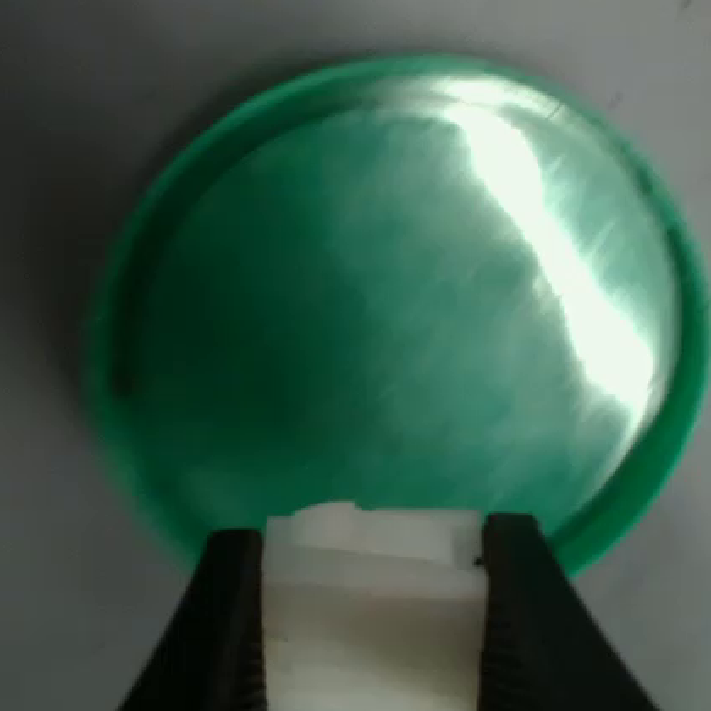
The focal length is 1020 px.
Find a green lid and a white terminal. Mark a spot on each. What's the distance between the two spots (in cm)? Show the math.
Green lid: pixel (407, 303), depth ≈ 14.5 cm
White terminal: pixel (371, 600), depth ≈ 10.6 cm
Offset across the image ≈ 3.2 cm
Depth offset = 14.5 - 10.6 = 3.9 cm
Total distance = sqrt(offset across the image^2 + depth offset^2) = sqrt(3.2^2 + 3.9^2) = 5.0 cm
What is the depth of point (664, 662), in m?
0.17
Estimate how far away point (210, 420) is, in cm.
15.1
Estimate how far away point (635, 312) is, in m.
0.15
